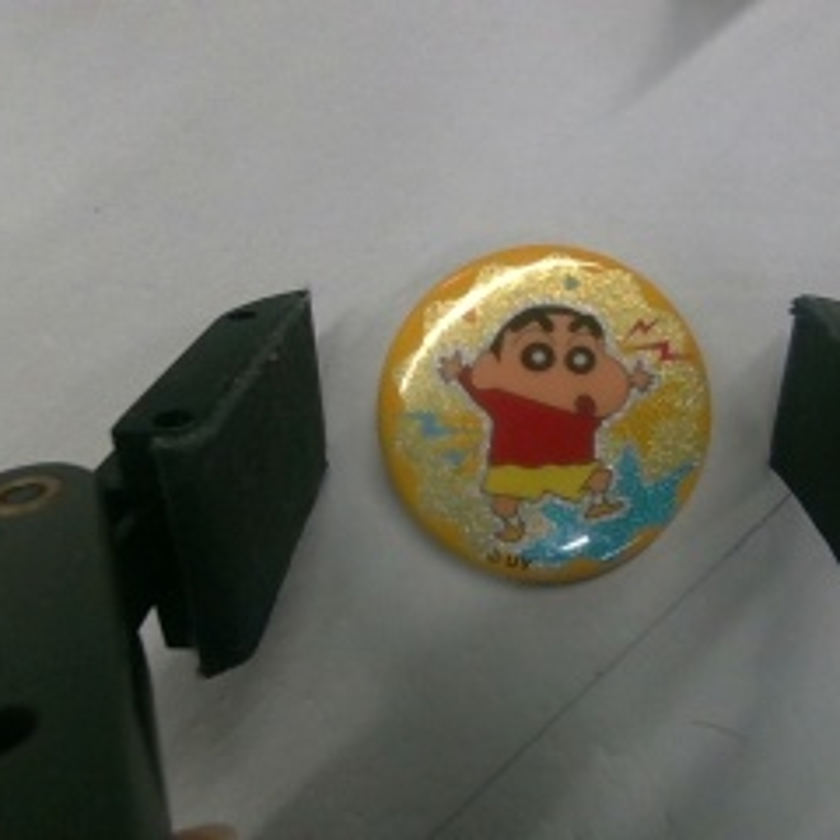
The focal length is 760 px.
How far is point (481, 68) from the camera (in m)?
0.11
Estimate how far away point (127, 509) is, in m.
0.07
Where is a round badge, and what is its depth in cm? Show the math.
Location: (544, 404)
Edge pixels: (427, 529), (662, 294)
Size in pixels = sqrt((662 - 427)^2 + (529 - 294)^2) = 332 px
Physical size: about 4.3 cm
Distance from the camera = focal length * physical size / size in pixels = 760 * 4.3 / 332 = 9.8 cm
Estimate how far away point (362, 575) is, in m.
0.10
